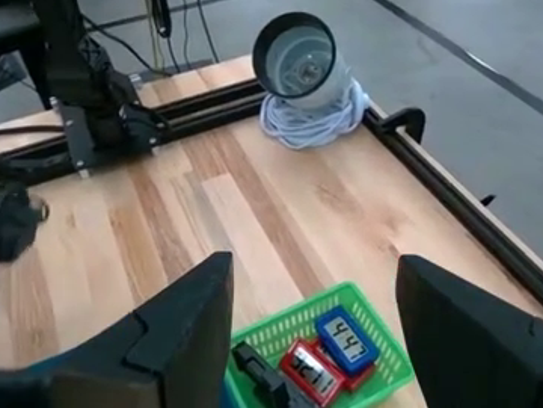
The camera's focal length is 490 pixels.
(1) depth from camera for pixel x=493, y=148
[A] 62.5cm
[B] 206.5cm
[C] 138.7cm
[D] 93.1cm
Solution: B
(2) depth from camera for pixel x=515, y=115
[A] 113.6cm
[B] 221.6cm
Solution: B
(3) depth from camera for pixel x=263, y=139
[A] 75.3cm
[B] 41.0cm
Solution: A
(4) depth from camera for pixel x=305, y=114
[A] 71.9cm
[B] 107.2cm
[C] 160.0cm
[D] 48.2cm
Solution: A
